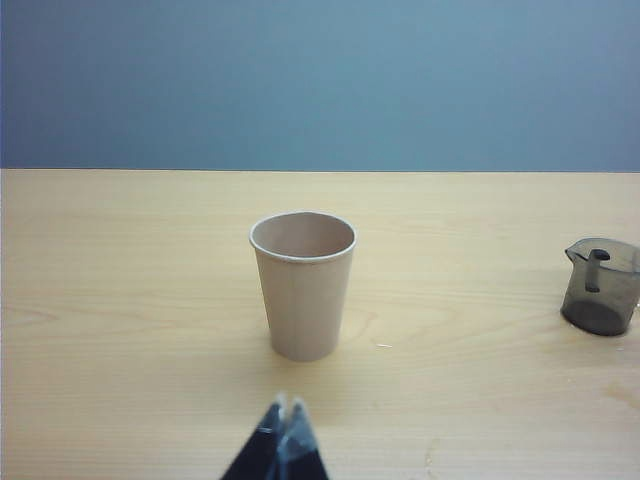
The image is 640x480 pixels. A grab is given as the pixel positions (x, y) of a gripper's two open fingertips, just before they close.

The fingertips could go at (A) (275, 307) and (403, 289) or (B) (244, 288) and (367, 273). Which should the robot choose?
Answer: B

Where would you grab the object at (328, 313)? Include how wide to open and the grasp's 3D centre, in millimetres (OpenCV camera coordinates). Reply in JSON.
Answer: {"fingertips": [[240, 268], [365, 266]], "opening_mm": 90, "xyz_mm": [-18, 19, 327]}

